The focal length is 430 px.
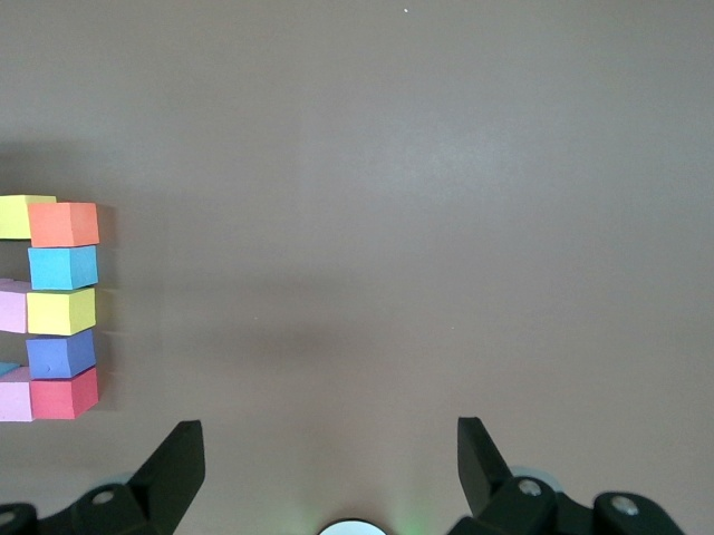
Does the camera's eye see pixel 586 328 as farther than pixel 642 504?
Yes

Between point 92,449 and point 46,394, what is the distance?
143mm

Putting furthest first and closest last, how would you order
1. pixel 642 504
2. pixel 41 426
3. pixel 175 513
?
pixel 41 426 > pixel 175 513 > pixel 642 504

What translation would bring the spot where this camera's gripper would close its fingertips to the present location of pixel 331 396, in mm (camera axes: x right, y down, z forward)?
(-34, 144, 528)

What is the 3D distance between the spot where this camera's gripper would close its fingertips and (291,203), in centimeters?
51.9

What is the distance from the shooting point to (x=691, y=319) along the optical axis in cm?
66.2

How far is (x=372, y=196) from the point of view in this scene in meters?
0.647

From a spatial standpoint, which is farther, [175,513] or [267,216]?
[267,216]

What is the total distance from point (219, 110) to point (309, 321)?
34.3 cm

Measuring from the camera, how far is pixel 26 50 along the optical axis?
62.6 centimetres

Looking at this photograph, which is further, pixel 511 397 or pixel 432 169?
pixel 511 397

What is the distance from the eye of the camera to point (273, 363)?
685mm

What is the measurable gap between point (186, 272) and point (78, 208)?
0.173 m

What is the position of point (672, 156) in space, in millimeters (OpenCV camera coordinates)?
(461, -166, 630)

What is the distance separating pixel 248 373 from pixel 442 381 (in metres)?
0.309

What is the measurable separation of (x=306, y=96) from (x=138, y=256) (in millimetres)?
354

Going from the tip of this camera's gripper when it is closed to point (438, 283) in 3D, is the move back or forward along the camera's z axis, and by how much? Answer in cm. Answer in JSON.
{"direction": "forward", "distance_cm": 50.0}

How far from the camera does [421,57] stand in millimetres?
618

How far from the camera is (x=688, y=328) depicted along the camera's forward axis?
66.4 centimetres

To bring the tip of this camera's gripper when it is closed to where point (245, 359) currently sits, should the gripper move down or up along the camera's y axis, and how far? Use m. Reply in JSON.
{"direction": "down", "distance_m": 0.084}

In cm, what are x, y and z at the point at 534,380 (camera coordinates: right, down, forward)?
(27.8, 17.7, 68.1)

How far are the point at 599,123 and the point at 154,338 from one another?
753 mm

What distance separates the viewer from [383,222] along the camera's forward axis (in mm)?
652

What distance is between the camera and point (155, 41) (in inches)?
24.43

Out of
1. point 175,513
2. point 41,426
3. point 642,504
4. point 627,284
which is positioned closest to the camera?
point 642,504

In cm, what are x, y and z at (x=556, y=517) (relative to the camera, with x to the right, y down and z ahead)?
(4.5, 5.8, 9.9)

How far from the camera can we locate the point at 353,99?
628mm
